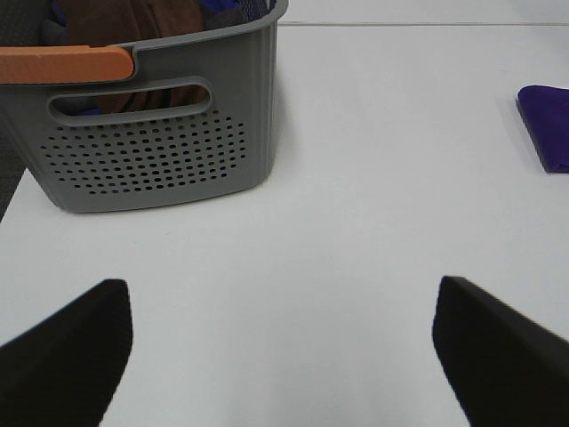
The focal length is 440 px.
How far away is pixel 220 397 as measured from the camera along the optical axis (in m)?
0.330

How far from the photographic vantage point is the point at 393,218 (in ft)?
1.446

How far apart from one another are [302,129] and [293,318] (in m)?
0.239

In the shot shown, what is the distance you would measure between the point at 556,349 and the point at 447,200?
1.293 feet

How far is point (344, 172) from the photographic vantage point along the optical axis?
1.575 feet

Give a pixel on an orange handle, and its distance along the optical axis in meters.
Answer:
(67,63), 0.284 meters

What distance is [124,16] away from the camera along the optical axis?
0.457m

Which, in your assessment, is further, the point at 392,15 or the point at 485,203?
the point at 392,15

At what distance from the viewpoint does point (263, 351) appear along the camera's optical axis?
1.154ft

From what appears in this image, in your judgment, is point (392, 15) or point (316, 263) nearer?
point (316, 263)

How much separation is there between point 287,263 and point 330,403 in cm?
12.3

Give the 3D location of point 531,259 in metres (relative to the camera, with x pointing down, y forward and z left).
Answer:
(0.061, 0.414, -0.232)

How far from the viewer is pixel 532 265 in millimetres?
409

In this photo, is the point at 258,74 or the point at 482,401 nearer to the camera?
the point at 482,401

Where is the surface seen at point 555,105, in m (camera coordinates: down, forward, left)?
(-0.109, 0.544, -0.334)

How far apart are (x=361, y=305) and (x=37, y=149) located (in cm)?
29.4

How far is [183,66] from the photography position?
0.320 m

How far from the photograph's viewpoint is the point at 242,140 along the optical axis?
406 mm
